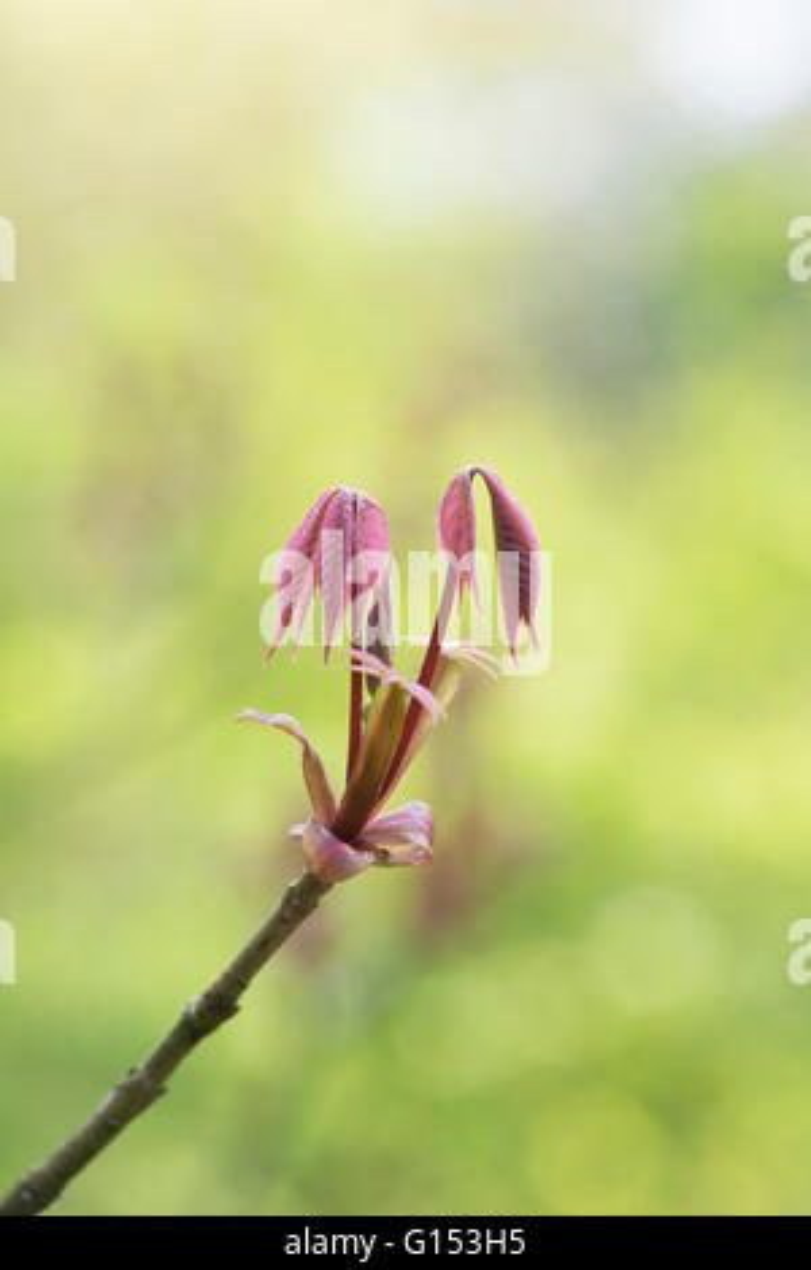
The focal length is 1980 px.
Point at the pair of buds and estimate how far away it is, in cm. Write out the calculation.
Pixel: (398, 703)
Opposite edges: (333, 882), (463, 471)
Size in the image = sqrt((463 - 333)^2 + (882 - 471)^2) = 431 px
Actual size: about 8.0 cm
Depth = focal length * actual size / size in the image = 1980 * 8.0 / 431 = 36.8 cm
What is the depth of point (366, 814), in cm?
36.5
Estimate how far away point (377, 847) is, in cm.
36.3
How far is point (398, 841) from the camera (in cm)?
36.4
